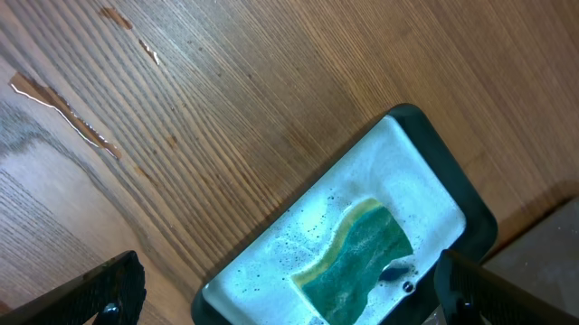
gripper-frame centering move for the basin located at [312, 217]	Right 0.9 inches, down 4.0 inches.
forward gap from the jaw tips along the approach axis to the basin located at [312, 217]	6.5 inches.
